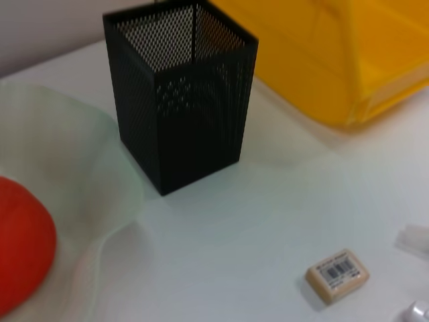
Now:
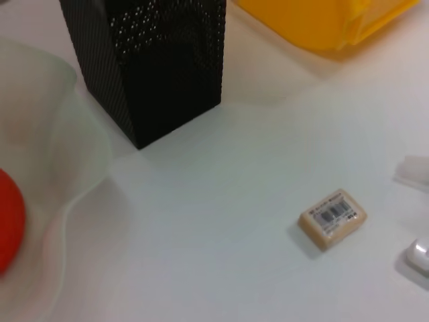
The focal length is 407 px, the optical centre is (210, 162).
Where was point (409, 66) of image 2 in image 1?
[412, 143]
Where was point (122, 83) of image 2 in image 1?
[158, 137]
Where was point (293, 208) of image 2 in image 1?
[301, 263]
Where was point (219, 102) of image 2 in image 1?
[237, 160]
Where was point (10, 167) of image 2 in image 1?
[47, 203]
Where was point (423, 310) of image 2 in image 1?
out of view
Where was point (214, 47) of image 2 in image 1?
[238, 113]
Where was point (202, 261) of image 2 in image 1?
[214, 305]
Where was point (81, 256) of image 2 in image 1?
[103, 290]
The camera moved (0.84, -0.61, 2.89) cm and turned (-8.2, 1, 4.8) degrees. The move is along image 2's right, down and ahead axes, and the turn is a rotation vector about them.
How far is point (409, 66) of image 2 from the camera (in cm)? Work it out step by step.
Same point in image 1: (412, 143)
Lens distortion: small
With the camera's turn undone = (412, 143) rotated by (8.2, -1, -4.8) degrees = (402, 67)
Parallax in x = 402 - 409 = -7 px, too small to triangulate
Estimated depth ≈ 33.3 cm
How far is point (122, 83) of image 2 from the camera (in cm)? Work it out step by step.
Same point in image 1: (158, 137)
Lens distortion: small
With the camera's turn undone = (158, 137) rotated by (8.2, -1, -4.8) degrees = (145, 82)
Parallax in x = 145 - 122 = 23 px
Pixels from centre = 145 - 210 = -65 px
Depth = (focal length × move right - pixels from centre × move ahead) / parallax = (407 × 0.84 - (-65) × 2.89) / 23 = (341.88 - (-187.85)) / 23 = 529.73 / 23 = 23.0 cm
